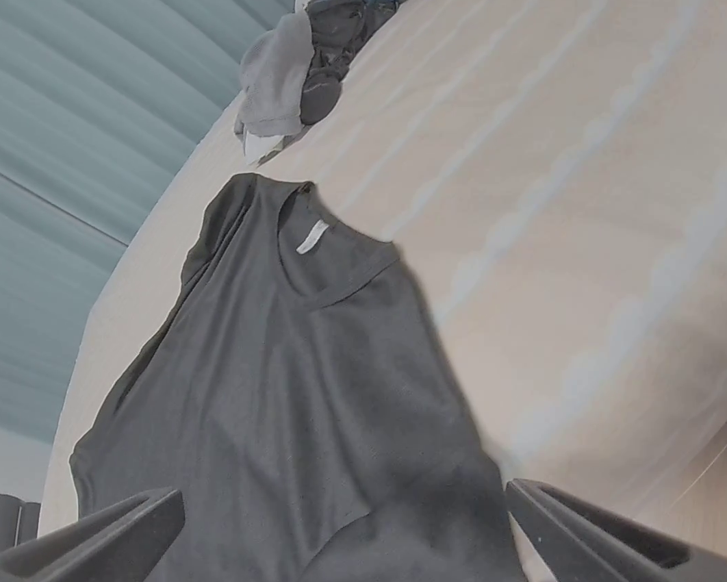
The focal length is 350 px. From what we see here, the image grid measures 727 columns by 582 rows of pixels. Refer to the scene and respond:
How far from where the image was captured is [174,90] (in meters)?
1.287

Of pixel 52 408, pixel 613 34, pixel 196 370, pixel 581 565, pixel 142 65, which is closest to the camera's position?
pixel 581 565

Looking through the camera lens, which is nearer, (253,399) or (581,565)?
(581,565)

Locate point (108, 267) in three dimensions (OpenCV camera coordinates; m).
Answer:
(-1.258, -0.133, 1.503)

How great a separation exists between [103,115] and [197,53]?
48.2cm

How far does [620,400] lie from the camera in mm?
116

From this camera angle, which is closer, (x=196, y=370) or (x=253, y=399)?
(x=253, y=399)

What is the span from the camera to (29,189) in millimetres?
1156

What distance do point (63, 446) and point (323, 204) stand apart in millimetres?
944

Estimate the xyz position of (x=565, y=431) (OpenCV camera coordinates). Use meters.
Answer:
(0.081, 0.055, 0.126)

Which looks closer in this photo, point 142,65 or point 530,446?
point 530,446

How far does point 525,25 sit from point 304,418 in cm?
35.7

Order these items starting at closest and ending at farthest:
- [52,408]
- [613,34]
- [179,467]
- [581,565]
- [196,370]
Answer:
[581,565] → [613,34] → [179,467] → [196,370] → [52,408]

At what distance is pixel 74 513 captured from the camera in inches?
16.40

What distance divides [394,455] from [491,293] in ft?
0.296

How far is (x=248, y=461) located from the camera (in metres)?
0.214

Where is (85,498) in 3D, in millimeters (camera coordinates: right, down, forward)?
(-412, 307, 384)

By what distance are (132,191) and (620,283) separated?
70.05 inches

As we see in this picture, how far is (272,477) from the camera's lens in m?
0.194

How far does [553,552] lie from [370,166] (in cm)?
28.9

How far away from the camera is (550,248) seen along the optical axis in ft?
0.525

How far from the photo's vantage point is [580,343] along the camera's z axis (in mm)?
135

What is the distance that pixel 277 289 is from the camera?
0.975ft
